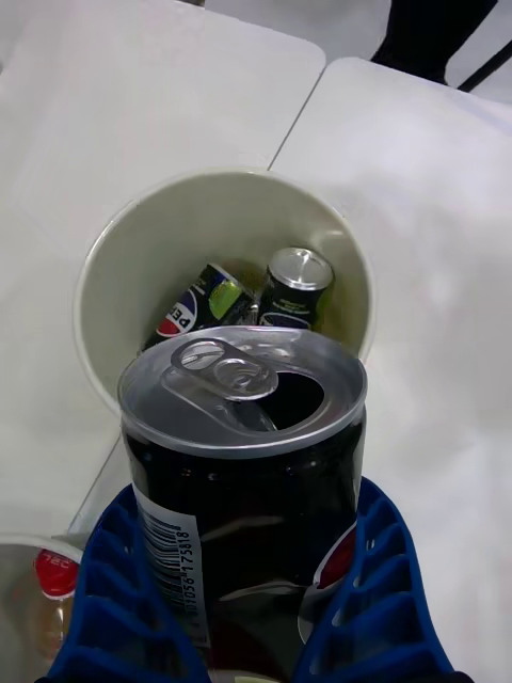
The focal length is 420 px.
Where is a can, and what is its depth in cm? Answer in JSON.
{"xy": [293, 285], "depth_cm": 31.4}
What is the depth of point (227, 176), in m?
0.333
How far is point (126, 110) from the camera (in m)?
0.606
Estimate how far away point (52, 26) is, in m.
0.655
